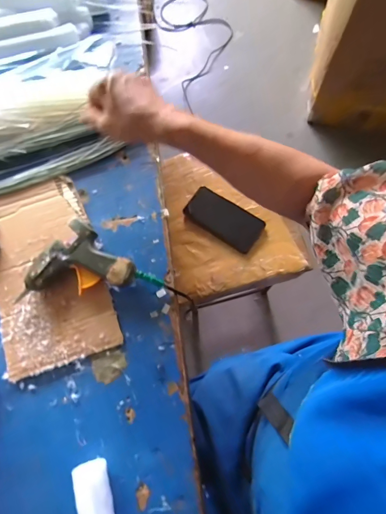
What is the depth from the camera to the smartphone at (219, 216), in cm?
65.1
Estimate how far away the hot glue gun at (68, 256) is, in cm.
39.4
